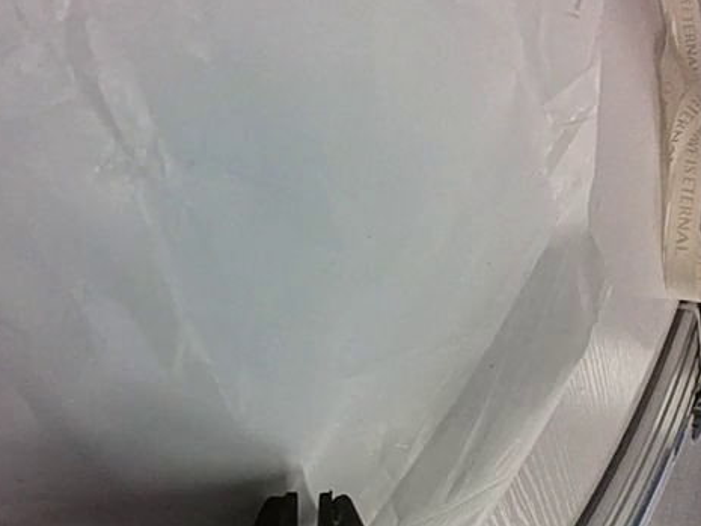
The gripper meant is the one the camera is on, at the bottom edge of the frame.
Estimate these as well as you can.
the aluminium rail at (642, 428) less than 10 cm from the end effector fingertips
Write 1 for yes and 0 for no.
0
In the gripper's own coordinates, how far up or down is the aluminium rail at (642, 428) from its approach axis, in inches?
The gripper should go 4.9 in down.
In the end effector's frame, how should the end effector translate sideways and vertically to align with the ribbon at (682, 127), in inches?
Move the gripper 9.8 in right and 1.7 in up.
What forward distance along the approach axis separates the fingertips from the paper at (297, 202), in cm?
The paper at (297, 202): 4.7 cm.
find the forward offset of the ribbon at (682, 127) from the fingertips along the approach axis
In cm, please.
22.7 cm forward.
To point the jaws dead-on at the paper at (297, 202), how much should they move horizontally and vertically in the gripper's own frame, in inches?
To center the paper at (297, 202) on the tool axis, the gripper moves 0.2 in left and 1.9 in up.
